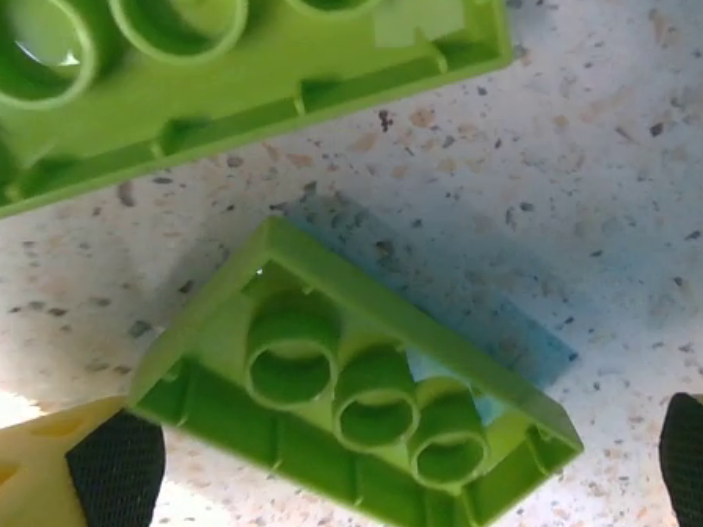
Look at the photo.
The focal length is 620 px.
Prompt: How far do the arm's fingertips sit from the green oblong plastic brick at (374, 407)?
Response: That's about 0.3 in.

